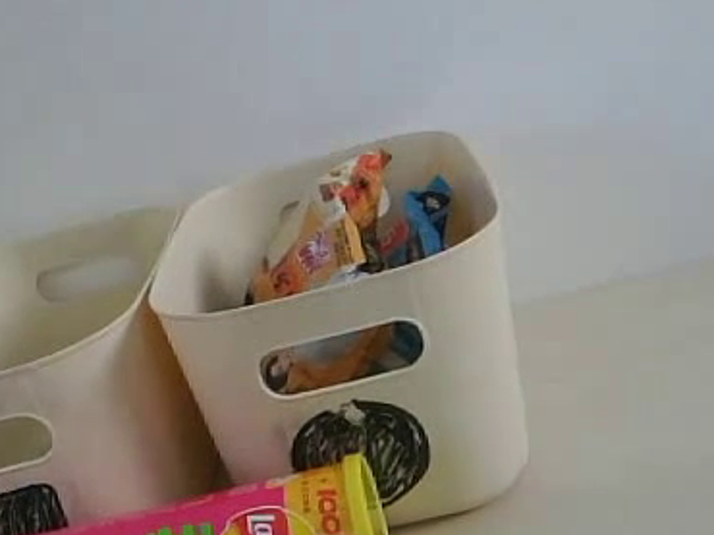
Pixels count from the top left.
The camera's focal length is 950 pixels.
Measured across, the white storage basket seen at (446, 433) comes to 0.157 m.
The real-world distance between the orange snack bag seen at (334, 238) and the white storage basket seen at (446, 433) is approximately 0.131 m.
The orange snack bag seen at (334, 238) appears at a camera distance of 0.523 m.
